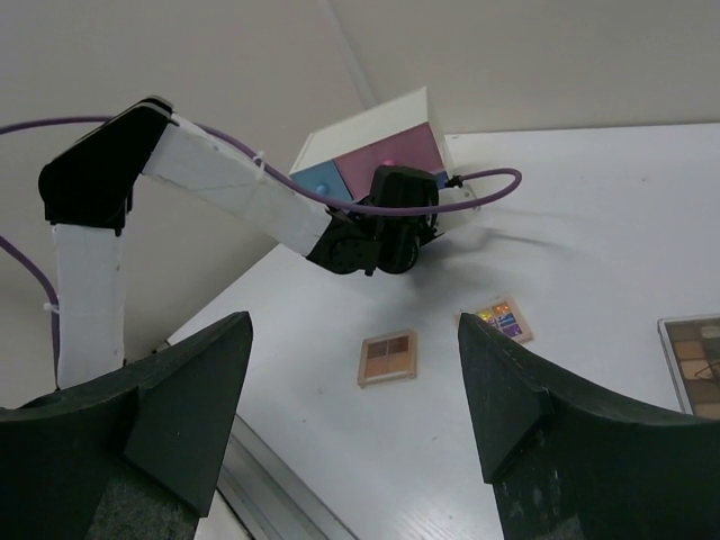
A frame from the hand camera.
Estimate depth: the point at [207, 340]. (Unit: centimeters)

Approximately 11.3 cm.

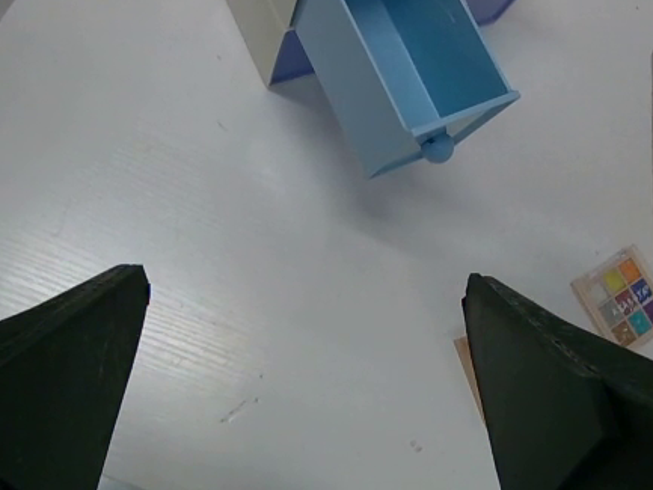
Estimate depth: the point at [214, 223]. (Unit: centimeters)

Approximately 41.7 cm.

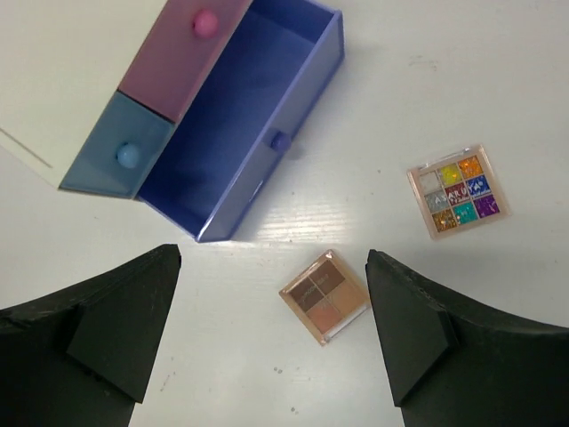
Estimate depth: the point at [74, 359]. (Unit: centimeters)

Approximately 7.8 cm.

